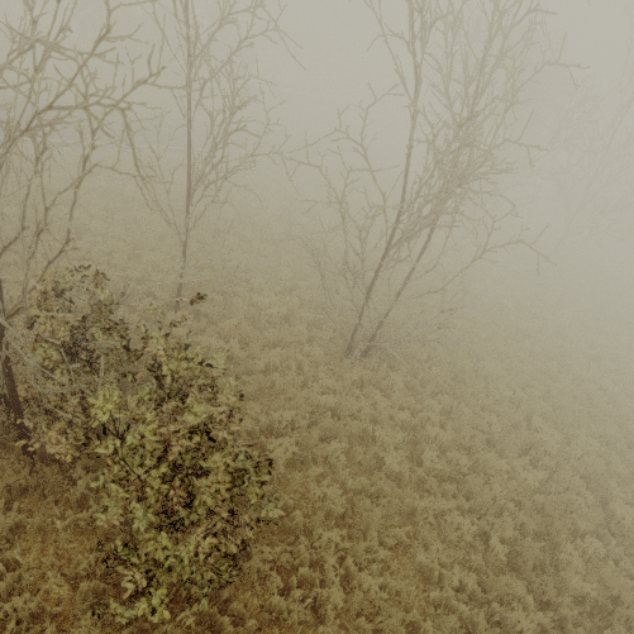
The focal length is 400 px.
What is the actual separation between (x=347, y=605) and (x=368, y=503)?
1.59 m

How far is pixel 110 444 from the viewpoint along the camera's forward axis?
343 cm

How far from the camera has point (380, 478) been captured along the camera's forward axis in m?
8.67

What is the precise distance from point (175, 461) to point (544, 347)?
50.0 feet

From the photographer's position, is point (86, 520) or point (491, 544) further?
point (491, 544)

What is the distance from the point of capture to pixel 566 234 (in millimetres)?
25927

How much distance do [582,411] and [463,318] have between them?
4.89m

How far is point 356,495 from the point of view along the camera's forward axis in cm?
771

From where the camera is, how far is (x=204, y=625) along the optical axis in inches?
231

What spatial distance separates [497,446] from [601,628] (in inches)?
150

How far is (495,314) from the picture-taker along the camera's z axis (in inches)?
675

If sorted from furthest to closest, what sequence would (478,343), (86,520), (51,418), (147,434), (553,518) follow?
(478,343)
(553,518)
(51,418)
(86,520)
(147,434)

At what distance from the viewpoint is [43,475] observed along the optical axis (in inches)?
262

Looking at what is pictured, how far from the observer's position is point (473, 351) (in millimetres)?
14021

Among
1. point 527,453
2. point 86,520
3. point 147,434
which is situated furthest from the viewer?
point 527,453

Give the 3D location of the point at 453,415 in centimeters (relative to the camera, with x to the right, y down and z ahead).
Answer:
(368, 265, 1066)

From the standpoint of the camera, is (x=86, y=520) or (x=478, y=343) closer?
(x=86, y=520)

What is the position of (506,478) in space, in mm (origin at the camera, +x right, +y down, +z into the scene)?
(4535, 3864, 9411)

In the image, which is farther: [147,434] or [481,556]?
[481,556]

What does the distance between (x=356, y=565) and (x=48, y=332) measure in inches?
245

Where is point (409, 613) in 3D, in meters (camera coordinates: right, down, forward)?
(1.56, 4.96, 6.70)
